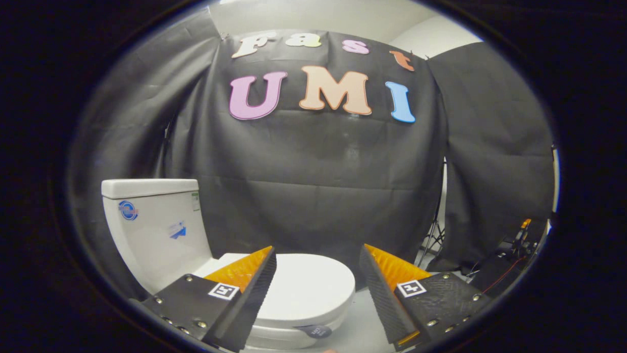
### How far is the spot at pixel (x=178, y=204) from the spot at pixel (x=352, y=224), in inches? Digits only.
26.1

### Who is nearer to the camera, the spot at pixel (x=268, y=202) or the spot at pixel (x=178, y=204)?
spot at pixel (x=178, y=204)

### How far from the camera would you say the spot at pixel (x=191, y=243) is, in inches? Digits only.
13.2

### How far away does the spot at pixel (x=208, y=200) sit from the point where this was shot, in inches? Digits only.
27.9

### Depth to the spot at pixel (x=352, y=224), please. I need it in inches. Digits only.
27.5

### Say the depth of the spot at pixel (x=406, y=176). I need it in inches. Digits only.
28.4

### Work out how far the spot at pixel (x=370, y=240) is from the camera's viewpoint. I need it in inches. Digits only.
27.5

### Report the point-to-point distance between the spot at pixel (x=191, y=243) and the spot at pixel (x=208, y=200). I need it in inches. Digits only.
16.6

